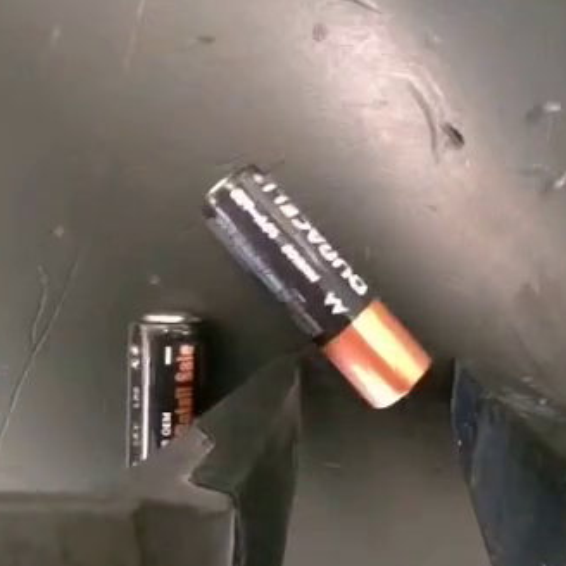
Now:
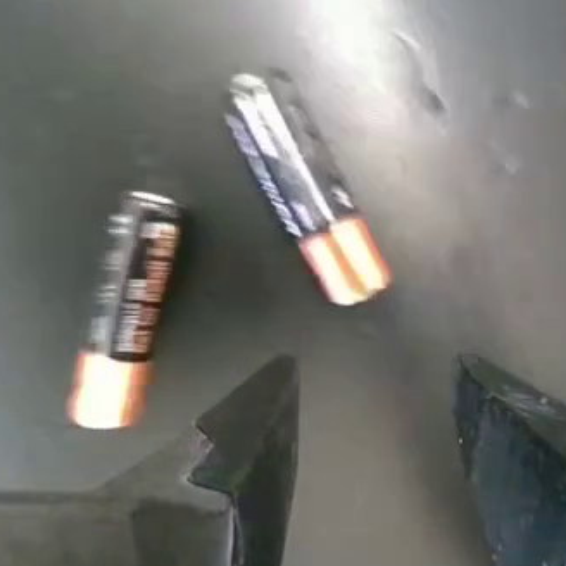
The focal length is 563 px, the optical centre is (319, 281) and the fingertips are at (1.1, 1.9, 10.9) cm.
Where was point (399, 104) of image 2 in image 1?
[417, 149]
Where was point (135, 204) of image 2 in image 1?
[146, 330]
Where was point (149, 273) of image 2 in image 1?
[177, 402]
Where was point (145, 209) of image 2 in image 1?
[157, 334]
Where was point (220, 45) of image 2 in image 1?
[208, 136]
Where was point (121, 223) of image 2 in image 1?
[138, 353]
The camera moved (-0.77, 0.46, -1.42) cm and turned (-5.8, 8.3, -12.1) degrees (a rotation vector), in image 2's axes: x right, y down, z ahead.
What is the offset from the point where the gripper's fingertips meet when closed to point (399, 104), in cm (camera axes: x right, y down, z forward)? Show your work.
Match in image 1: (417, 149)
Lens distortion: small
With the camera's turn undone = (417, 149) rotated by (5.8, -8.3, 12.1) degrees = (368, 106)
Disparity in x = 368 − 399 = -31 px
Pixels from centre = 368 − 319 = 49 px
Depth = (focal length × move right − pixels from centre × move ahead) ÷ disparity = (563 × (-0.77) − 49 × (-1.42)) ÷ (-31) = (-433.51 − (-69.58)) ÷ (-31) = -363.93 ÷ (-31) = 11.7 cm
Right of the camera = (x − centre x) × depth ÷ focal length = (399 − 319) × 11.7 ÷ 563 = 1.7 cm
Down from the camera = (y − centre y) × depth ÷ focal length = (104 − 281) × 11.7 ÷ 563 = -3.7 cm
From the fingertips = (right, down, depth) − fingertips = (1.7, -3.7, 11.7) − (1.1, 1.9, 10.9) = (0.6, -5.6, 0.8) cm
Between the fingers? no
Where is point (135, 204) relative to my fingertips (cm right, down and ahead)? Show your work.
Match in image 1: (146, 330)
Lens distortion: small
With the camera's turn undone = (146, 330) rotated by (5.8, -8.3, 12.1) degrees = (52, 226)
Disparity in x = 52 − 135 = -83 px
Pixels from centre = 52 − 319 = -267 px
Depth = (focal length × move right − pixels from centre × move ahead) ÷ disparity = (563 × (-0.77) − (-267) × (-1.42)) ÷ (-83) = (-433.51 − 379.14) ÷ (-83) = -812.65 ÷ (-83) = 9.8 cm
Right of the camera = (x − centre x) × depth ÷ focal length = (135 − 319) × 9.8 ÷ 563 = -3.2 cm
Down from the camera = (y − centre y) × depth ÷ focal length = (204 − 281) × 9.8 ÷ 563 = -1.3 cm
From the fingertips = (right, down, depth) − fingertips = (-3.2, -1.3, 9.8) − (1.1, 1.9, 10.9) = (-4.3, -3.2, -1.1) cm
Between the fingers? no
